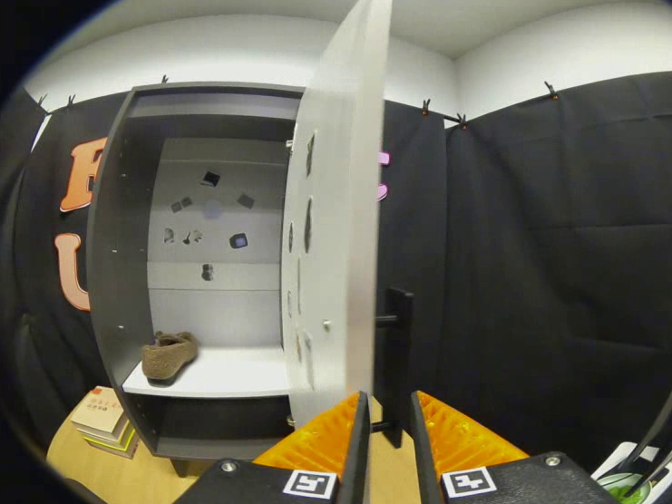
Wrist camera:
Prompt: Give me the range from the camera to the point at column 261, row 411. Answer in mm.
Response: 617 millimeters

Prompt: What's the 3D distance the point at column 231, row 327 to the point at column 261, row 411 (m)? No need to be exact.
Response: 0.25 meters

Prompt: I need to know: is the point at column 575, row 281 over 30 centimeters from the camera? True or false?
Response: true

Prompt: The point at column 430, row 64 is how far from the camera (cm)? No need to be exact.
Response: 127 centimeters

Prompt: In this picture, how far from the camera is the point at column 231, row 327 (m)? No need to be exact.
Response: 0.71 meters

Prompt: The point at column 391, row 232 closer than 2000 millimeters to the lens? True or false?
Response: true

